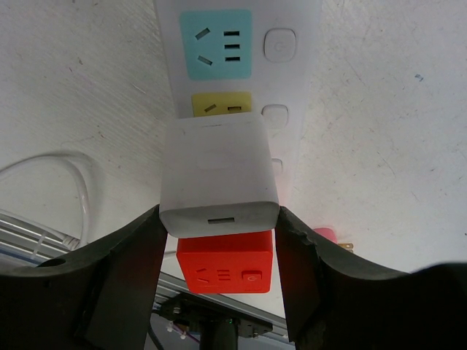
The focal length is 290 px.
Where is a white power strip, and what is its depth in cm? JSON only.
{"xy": [241, 54], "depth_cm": 14.4}
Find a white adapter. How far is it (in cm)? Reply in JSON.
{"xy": [217, 191], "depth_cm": 12.6}
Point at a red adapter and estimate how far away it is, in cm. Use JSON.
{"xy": [232, 264], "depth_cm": 18.0}
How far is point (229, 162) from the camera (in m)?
0.13
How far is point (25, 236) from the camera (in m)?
0.32
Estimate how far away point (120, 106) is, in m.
0.20
